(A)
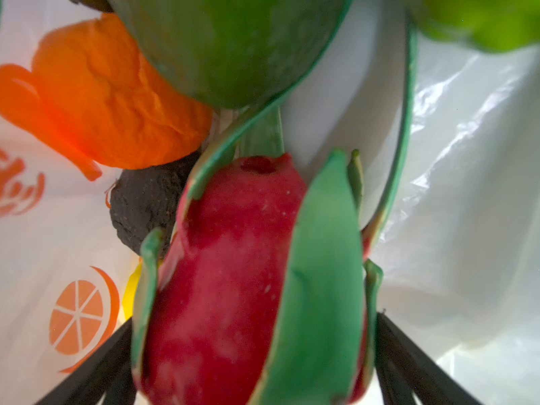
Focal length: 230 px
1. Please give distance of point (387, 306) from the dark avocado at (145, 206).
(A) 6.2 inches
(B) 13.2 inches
A
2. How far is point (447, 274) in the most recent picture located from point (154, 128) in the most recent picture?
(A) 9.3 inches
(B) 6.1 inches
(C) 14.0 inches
B
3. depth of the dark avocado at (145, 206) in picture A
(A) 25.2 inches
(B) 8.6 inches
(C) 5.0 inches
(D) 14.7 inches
C
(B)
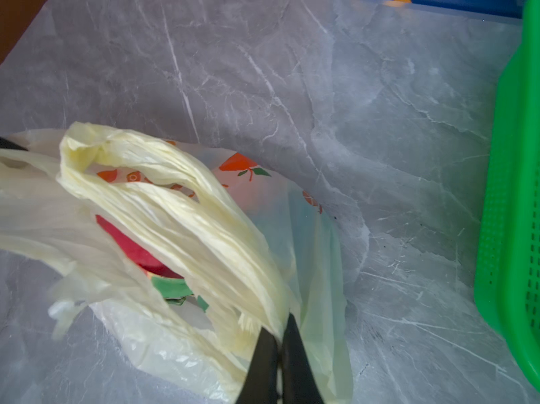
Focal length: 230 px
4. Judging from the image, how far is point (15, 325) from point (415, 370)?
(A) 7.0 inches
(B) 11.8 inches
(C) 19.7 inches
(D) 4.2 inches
C
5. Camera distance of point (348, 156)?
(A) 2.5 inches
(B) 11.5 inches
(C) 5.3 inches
B
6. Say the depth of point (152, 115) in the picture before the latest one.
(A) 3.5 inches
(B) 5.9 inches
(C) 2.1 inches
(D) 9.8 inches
A
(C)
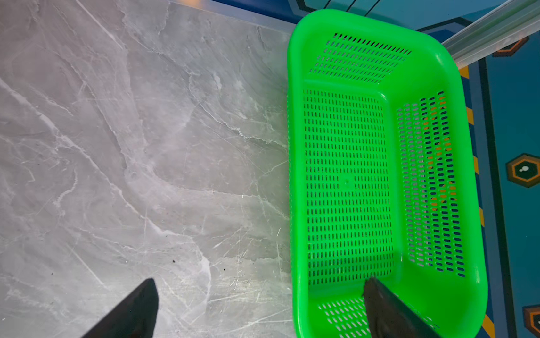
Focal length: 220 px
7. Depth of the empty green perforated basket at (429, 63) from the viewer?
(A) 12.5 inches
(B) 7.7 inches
A
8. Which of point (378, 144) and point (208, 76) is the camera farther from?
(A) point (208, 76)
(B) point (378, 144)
B
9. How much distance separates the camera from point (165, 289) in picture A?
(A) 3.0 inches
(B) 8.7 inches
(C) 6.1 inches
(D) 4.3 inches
A
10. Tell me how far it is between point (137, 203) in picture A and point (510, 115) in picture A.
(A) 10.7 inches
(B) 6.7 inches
B
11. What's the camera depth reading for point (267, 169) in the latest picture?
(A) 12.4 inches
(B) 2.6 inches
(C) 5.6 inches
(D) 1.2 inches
A
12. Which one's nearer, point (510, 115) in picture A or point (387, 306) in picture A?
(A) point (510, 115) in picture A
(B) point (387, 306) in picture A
A
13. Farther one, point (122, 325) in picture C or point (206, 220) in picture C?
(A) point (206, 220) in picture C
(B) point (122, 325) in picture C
A
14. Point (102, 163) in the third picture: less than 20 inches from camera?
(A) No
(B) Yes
B
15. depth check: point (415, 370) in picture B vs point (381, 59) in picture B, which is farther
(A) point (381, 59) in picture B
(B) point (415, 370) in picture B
A
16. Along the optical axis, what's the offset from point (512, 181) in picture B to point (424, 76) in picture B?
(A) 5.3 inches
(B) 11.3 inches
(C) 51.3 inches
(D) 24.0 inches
A
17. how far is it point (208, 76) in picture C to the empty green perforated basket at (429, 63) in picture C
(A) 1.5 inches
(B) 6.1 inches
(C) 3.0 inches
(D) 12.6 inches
D
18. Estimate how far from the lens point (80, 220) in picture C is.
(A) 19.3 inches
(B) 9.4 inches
B
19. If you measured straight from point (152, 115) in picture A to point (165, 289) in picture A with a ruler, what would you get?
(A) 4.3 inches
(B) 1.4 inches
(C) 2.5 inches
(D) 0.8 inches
C
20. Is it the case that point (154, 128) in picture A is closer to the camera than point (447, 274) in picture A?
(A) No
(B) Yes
B
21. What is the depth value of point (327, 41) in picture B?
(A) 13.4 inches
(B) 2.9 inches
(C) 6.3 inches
A
